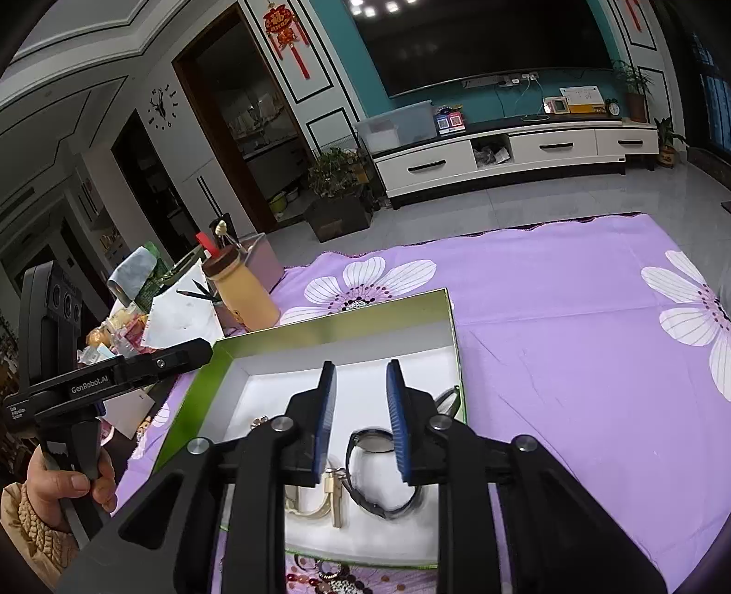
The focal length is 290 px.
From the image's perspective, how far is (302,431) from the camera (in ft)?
0.266

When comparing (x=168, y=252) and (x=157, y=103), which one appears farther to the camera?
(x=168, y=252)

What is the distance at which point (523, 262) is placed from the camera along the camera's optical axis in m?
0.324

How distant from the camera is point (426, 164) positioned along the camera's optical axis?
5.034 feet

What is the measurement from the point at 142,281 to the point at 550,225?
0.819 meters

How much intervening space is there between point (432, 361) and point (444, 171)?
1561mm

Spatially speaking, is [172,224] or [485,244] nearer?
[485,244]

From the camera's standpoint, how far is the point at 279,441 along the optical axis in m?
0.072

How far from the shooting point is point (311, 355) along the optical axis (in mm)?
302

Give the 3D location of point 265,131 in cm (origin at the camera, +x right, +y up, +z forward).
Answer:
(-142.2, 237.5, 339.2)

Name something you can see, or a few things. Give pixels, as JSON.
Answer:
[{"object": "thin dark metal bangle", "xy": [448, 399]}]

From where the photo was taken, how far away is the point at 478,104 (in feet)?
4.728

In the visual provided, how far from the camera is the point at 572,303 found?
24.3 cm

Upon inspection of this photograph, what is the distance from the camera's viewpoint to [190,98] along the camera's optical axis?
172.7 cm

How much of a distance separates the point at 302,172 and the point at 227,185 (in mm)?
1451

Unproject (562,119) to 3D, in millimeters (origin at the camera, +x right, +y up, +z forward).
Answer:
(1149, 1026, 1108)

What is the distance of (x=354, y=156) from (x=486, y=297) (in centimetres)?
171.5

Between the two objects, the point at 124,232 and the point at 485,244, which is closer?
the point at 485,244
